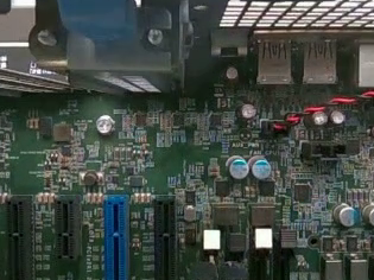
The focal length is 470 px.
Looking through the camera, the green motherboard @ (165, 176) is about 0.20 m away.
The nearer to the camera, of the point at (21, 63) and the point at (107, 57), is the point at (107, 57).
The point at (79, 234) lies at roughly 0.20 m from the camera.
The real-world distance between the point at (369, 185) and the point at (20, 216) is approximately 0.15 m.
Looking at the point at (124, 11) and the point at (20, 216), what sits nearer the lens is the point at (124, 11).
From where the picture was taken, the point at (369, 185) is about 0.20 m away.
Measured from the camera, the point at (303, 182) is 0.20 m away.
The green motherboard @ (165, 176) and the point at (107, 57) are 0.11 m apart.
